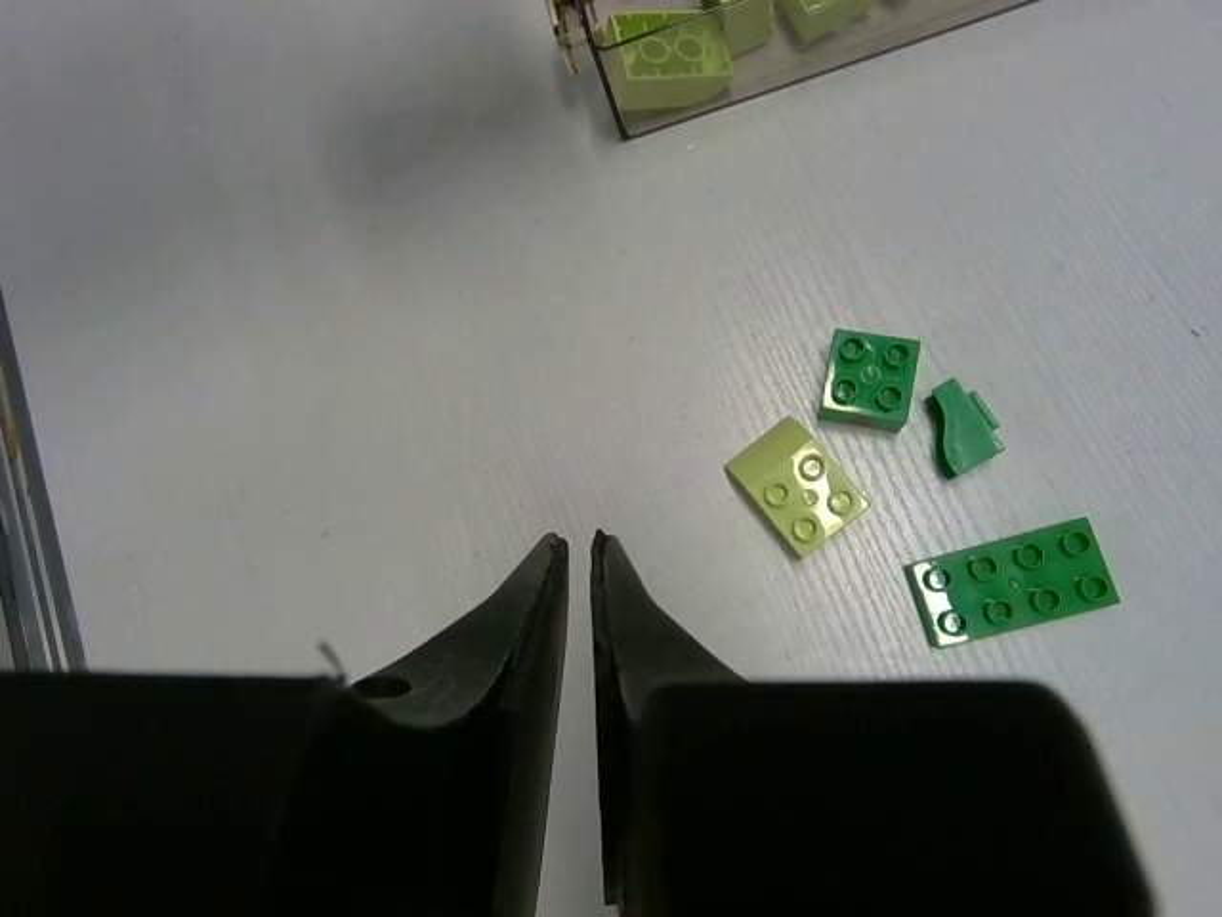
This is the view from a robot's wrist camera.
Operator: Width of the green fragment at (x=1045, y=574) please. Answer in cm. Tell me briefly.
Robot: The green fragment at (x=1045, y=574): about 3 centimeters.
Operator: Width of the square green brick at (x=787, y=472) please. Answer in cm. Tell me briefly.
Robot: The square green brick at (x=787, y=472): about 3 centimeters.
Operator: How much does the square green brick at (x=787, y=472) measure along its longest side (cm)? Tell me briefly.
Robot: Maybe 5 centimeters.
